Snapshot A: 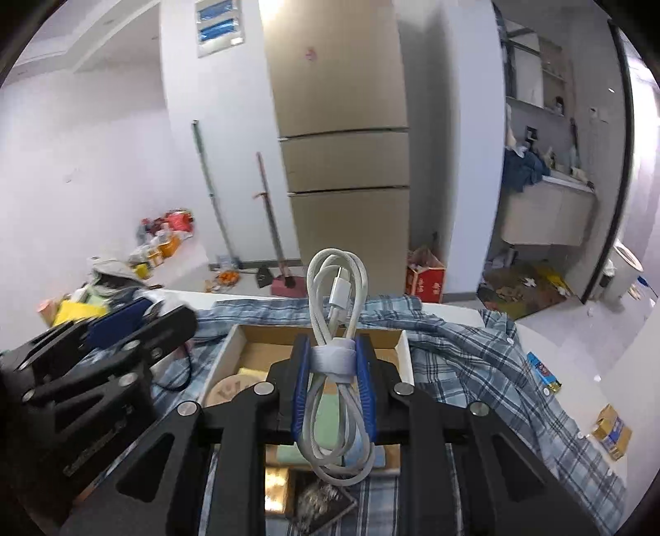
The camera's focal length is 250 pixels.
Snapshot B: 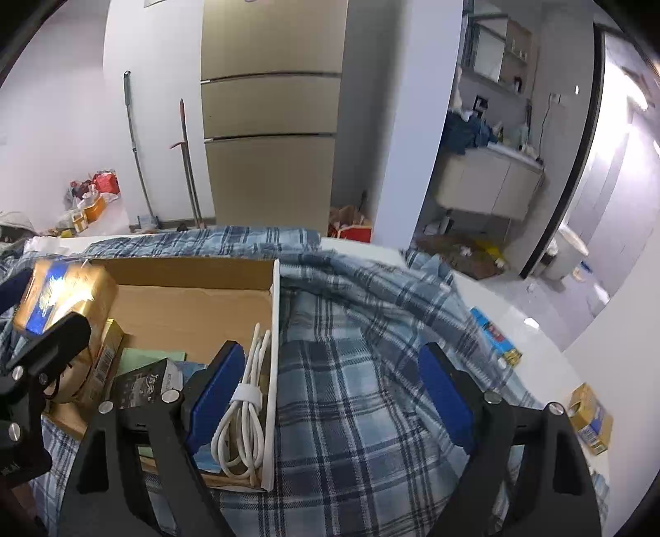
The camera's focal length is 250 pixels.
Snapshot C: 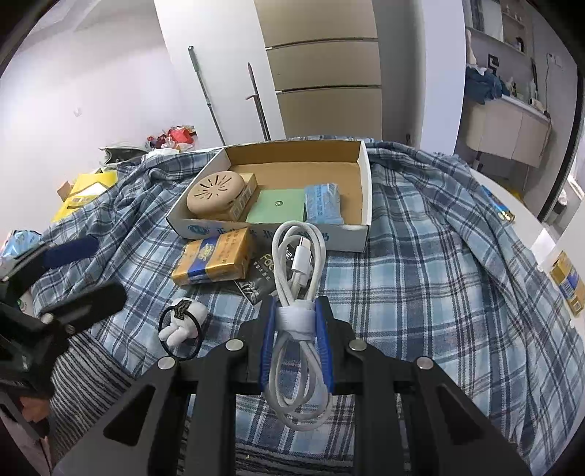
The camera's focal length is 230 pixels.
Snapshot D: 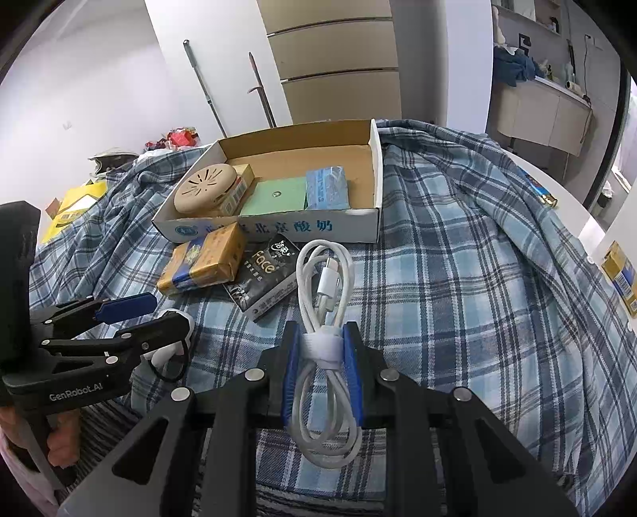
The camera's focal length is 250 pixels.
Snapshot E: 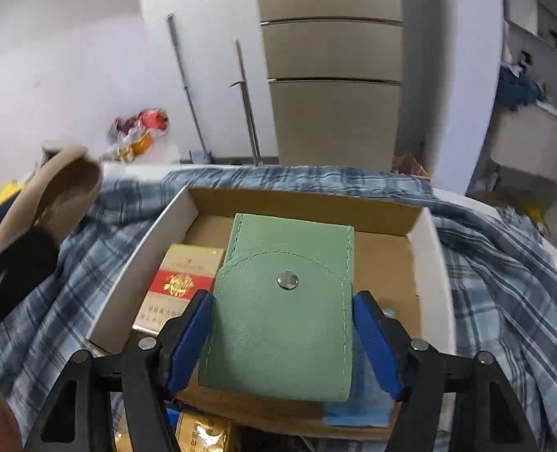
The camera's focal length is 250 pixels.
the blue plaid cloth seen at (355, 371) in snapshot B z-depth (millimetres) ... 189
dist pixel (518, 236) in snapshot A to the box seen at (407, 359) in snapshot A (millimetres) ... 1315
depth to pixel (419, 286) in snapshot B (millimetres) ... 204
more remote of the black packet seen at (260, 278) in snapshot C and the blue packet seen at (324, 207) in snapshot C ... blue packet
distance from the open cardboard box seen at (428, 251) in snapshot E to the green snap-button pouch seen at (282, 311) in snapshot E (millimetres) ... 134
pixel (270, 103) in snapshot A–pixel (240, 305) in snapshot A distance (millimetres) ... 1327
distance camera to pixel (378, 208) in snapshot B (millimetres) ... 1193
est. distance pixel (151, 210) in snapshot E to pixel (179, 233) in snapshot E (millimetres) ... 72
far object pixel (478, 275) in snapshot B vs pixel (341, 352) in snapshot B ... pixel (478, 275) in snapshot B
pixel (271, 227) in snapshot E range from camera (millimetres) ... 137
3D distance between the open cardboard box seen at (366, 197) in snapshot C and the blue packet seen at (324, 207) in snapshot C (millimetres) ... 47
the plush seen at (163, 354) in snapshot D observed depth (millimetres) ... 151
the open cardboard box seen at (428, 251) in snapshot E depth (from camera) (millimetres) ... 173
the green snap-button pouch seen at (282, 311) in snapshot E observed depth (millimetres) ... 110
